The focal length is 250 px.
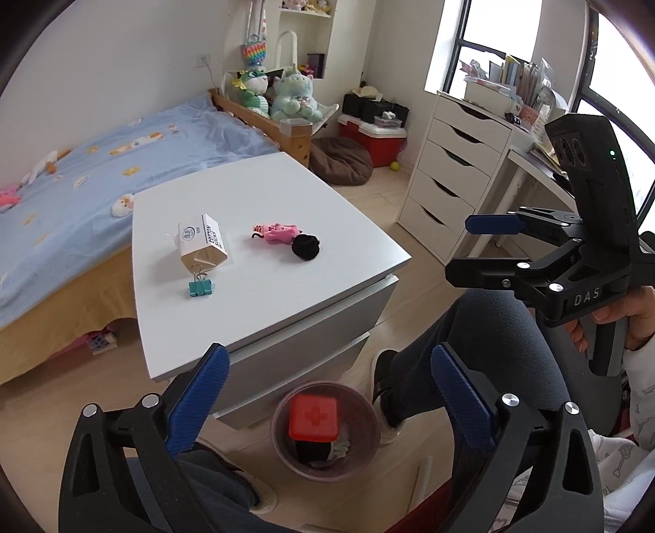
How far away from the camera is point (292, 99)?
104.6 centimetres

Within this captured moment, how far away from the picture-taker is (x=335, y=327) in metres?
0.351

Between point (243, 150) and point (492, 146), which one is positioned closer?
point (243, 150)

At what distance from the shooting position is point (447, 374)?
0.090 metres

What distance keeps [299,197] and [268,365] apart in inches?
10.28

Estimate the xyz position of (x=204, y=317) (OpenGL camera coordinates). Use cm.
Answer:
(-12.9, -4.0, -23.4)

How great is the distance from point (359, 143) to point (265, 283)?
1.537 meters

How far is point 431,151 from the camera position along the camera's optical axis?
2.896 ft

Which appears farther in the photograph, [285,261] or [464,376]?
[285,261]

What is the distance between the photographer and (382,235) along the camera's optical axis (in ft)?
1.171

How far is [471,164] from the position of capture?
76.1 cm

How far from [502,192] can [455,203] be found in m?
0.207

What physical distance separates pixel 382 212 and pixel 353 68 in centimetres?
112.1

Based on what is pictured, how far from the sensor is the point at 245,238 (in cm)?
31.6

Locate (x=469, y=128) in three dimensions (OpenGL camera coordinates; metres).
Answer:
(0.504, 0.543, -0.692)

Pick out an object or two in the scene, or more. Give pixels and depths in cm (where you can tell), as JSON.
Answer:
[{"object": "teal binder clip", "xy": [200, 284], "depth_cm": 24.8}, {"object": "cross", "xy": [312, 418], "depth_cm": 44.1}, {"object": "white table", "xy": [253, 311], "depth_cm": 24.8}, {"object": "blue cover", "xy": [81, 172]}, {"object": "pink trash bin", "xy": [364, 447]}, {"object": "black ball", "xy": [305, 247], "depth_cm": 29.7}]

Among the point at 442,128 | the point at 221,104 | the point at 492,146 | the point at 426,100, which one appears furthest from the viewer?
the point at 426,100

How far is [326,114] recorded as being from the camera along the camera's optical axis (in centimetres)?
112.4
